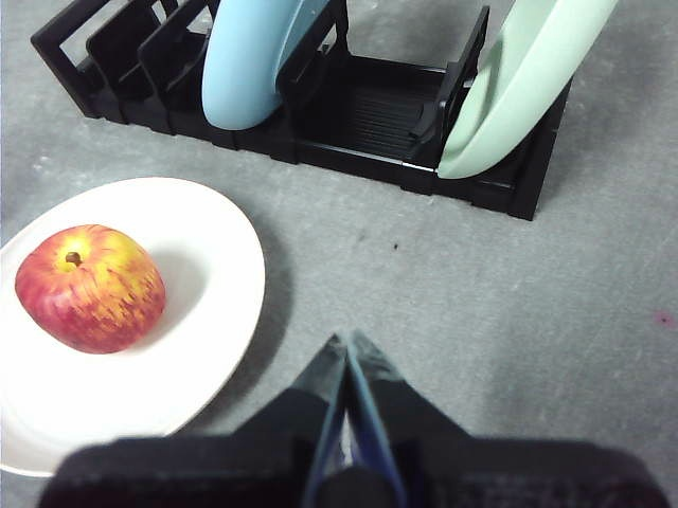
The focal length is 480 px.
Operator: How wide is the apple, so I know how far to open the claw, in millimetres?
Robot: 76 millimeters or so.
